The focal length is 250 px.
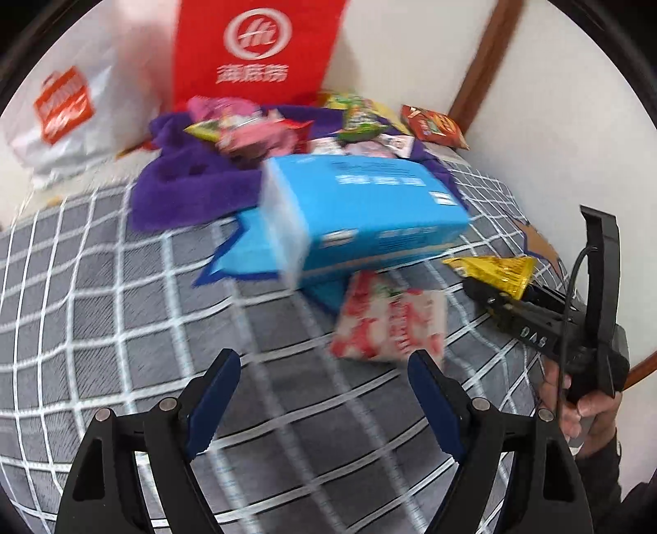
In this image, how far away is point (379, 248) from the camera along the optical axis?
0.546ft

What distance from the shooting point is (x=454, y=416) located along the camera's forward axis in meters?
0.063

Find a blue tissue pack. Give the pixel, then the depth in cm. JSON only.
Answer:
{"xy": [370, 214], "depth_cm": 14.8}

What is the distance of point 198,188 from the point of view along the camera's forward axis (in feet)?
0.531

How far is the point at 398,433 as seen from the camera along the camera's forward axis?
4.96 inches

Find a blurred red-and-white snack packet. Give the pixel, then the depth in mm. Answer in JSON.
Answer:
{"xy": [390, 321], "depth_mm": 154}

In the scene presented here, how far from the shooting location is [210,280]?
15.9 centimetres

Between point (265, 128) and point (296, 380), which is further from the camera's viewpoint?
point (265, 128)

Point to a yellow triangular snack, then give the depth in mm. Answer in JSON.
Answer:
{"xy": [497, 269], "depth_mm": 191}

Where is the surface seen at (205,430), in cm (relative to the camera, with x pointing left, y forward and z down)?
(3.9, 6.6, 4.8)

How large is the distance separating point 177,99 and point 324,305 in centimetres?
34.7

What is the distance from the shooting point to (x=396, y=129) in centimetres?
34.3

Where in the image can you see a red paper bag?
(255, 49)

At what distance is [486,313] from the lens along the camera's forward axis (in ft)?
0.662

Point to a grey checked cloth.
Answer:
(103,296)

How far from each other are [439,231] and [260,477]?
20.4cm

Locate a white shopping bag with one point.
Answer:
[66,111]

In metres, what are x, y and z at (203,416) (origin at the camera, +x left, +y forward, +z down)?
(0.039, 0.067, 0.043)

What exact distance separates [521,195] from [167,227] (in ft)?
2.376

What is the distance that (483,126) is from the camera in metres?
0.499

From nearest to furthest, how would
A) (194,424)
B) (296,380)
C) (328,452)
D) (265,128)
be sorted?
(194,424)
(328,452)
(296,380)
(265,128)

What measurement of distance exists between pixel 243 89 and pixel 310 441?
40.7 cm

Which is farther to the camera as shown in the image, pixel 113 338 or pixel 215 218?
pixel 215 218
